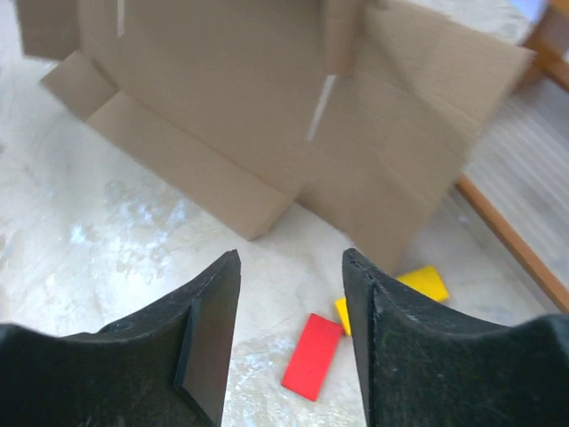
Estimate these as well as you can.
Question: With a tolerance of 0.05 m, is the gripper pointed at the cardboard near x=218, y=89?
[A] Yes [B] No
Answer: [B] No

Question: Along the approach direction, how far is the yellow block near x=425, y=280 past the fingertips?
[A] 0.079 m [B] 0.055 m
Answer: [B] 0.055 m

Question: Moving forward 0.4 m along where it's aimed, does the hand stay short of the cardboard near x=218, y=89?
[A] Yes [B] No
Answer: [B] No

Question: Is the target, the yellow block near x=425, y=280, left or right of where the fingers are?
[A] left [B] right
Answer: [B] right

